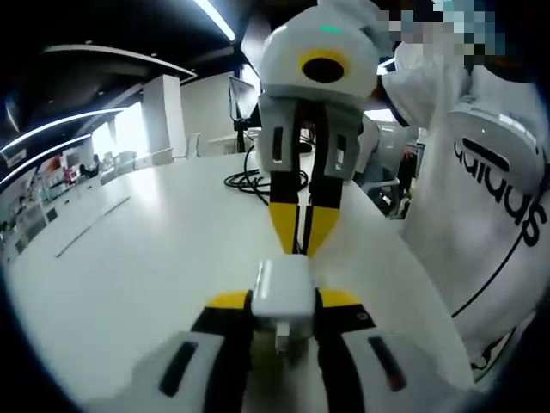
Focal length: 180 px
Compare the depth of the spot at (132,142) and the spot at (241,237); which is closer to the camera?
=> the spot at (241,237)
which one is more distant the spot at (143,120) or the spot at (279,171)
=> the spot at (143,120)
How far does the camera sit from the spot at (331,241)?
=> around 18.0cm
